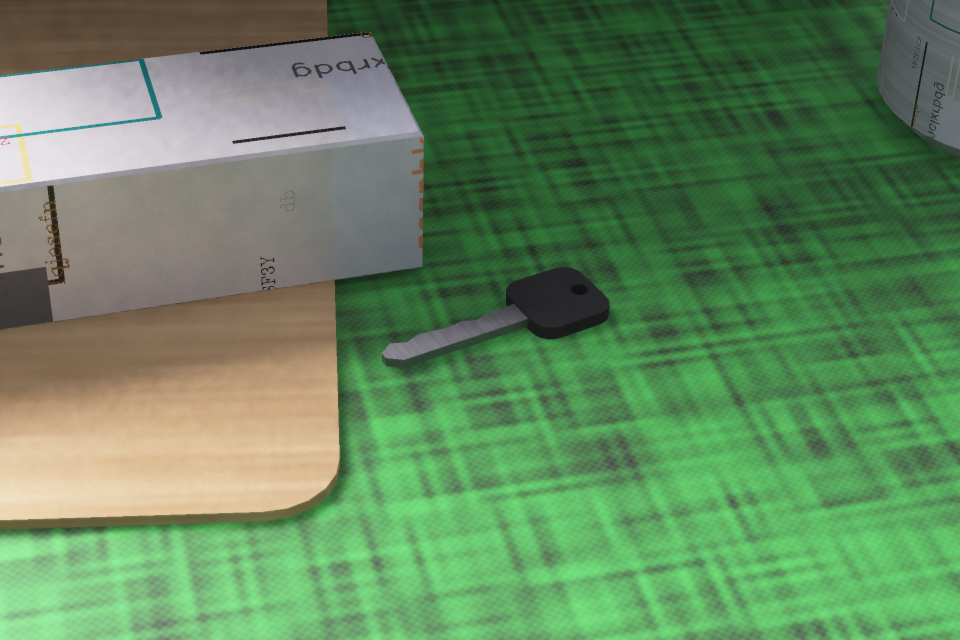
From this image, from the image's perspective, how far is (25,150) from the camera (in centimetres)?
41.4

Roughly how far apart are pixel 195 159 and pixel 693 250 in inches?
4.66

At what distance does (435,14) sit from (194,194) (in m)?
0.149

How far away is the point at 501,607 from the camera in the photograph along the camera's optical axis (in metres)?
0.365

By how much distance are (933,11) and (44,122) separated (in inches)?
8.22

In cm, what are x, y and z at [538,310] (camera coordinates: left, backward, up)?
(-1.3, -43.3, 0.2)

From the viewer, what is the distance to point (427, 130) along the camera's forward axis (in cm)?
49.7

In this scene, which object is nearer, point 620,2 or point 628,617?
point 628,617

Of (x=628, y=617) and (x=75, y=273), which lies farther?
(x=75, y=273)

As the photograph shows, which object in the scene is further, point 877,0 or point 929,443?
point 877,0

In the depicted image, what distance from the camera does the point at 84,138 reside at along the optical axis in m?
0.418

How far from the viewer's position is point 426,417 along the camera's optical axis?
40.8cm

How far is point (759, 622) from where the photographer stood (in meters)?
0.363

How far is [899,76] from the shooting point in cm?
49.2

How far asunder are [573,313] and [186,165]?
0.089m

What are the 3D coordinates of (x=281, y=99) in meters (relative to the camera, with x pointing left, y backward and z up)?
(0.043, -0.433, 0.048)

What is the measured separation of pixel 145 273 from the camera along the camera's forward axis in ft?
1.393

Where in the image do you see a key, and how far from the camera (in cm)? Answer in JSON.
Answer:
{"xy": [528, 306], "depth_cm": 43.4}
